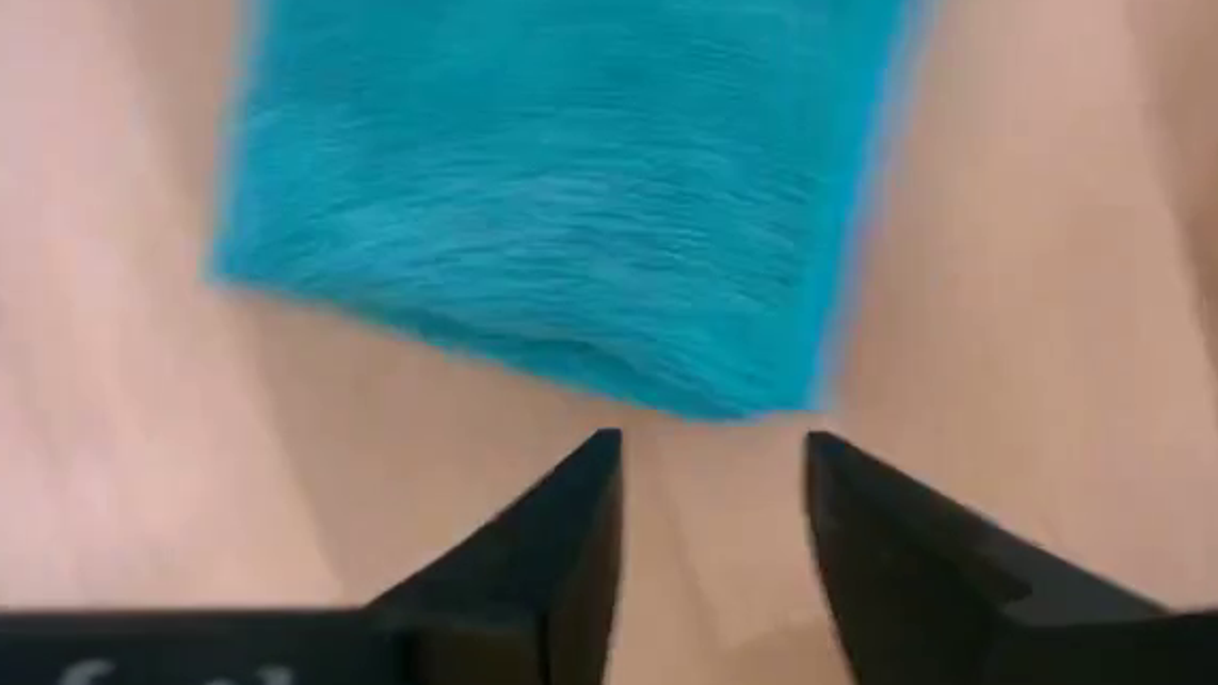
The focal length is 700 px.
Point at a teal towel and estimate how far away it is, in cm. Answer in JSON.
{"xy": [551, 148], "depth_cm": 15.8}
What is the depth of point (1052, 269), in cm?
17.2
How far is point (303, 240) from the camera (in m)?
0.17
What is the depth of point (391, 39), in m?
0.16
